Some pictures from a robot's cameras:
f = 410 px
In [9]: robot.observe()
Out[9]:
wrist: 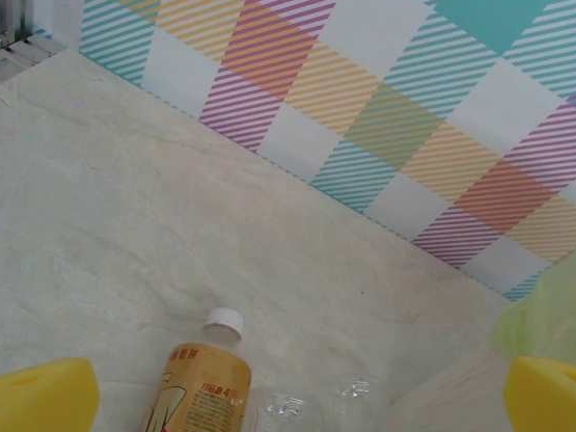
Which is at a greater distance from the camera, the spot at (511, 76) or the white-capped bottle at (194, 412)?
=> The spot at (511, 76)
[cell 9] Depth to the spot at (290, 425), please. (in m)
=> 0.291 meters
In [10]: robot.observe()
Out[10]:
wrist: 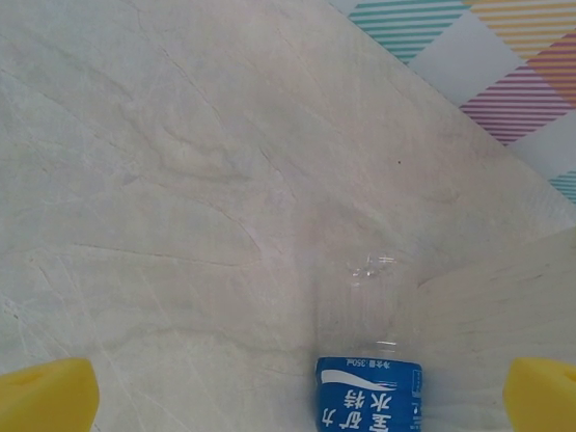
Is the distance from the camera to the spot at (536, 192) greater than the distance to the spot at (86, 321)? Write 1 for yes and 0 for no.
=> 1
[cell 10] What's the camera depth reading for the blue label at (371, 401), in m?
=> 0.228 meters
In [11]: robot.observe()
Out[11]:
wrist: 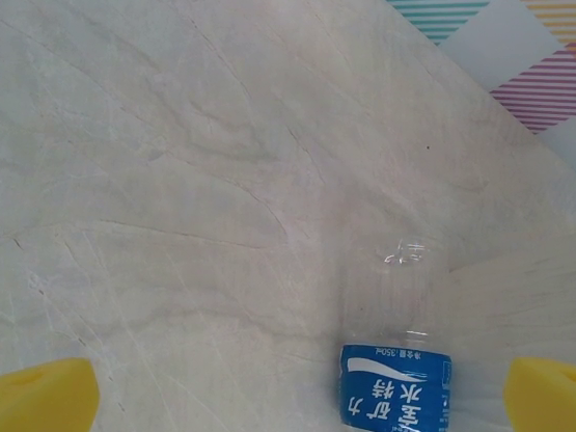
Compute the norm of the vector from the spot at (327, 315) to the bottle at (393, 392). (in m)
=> 0.072 meters
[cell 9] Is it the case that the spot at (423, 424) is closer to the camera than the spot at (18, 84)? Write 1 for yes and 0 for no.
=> 1
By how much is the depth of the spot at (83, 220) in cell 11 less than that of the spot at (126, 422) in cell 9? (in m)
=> 0.067 meters
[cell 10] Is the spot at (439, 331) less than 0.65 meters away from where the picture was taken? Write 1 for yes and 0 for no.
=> 1
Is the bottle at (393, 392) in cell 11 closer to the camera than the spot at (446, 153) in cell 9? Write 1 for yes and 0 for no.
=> 1
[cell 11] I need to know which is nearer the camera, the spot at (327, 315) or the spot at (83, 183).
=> The spot at (83, 183)
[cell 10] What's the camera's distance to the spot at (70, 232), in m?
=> 0.236 meters
